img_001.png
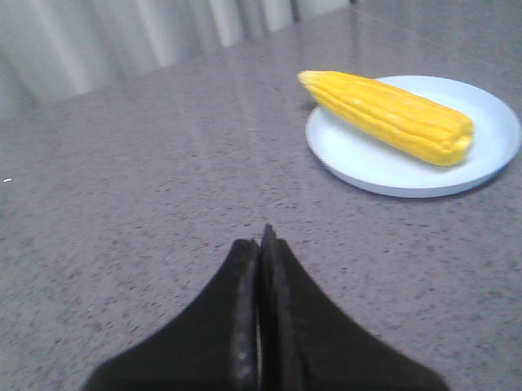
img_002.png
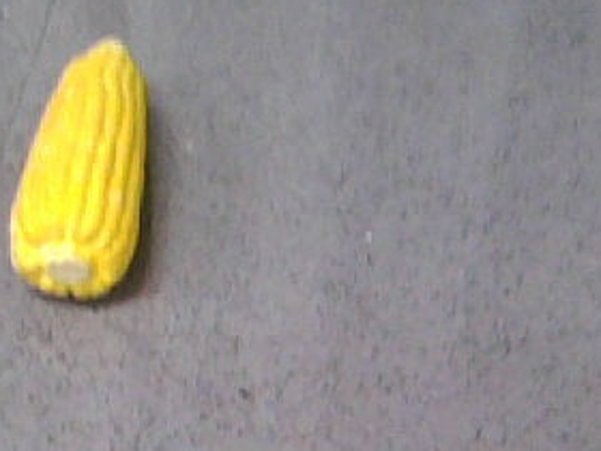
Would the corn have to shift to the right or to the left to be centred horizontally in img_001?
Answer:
left
